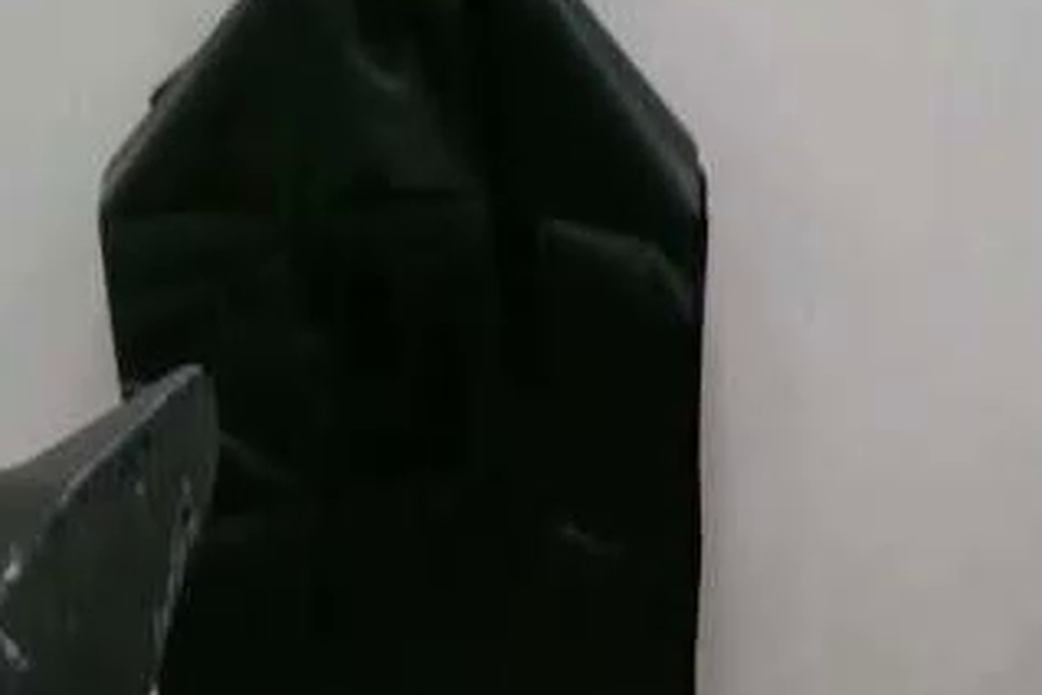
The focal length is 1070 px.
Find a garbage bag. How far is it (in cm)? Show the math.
Position in the image: (404, 204)
Endpoints: (101, 249), (701, 262)
Size in the image = sqrt((701 - 101)**2 + (262 - 249)**2) = 600 px
Physical size ~ 28.2 cm
Depth = focal length * physical size / size in the image = 1070 * 28.2 / 600 = 50.3 cm
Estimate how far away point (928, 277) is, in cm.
52.0
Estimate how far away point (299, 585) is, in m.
0.567
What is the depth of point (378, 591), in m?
0.573
